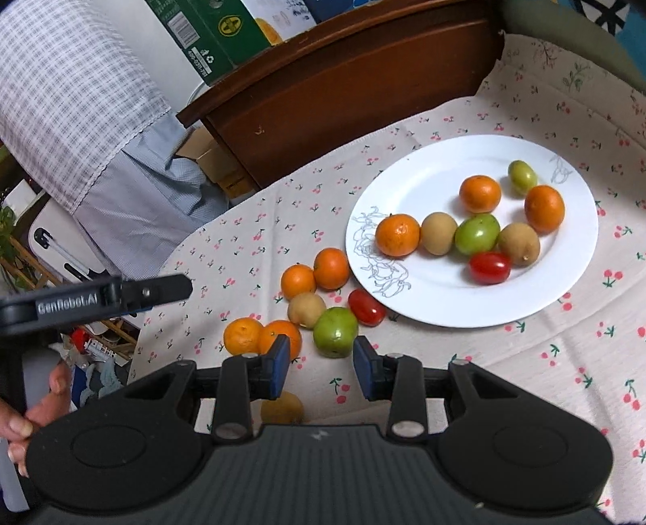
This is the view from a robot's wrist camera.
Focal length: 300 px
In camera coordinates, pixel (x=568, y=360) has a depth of 11.4cm.
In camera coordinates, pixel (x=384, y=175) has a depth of 27.5cm.
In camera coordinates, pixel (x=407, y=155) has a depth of 27.6cm.
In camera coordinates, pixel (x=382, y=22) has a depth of 26.4cm.
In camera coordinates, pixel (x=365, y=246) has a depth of 23.0cm.
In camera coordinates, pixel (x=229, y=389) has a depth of 7.4cm.
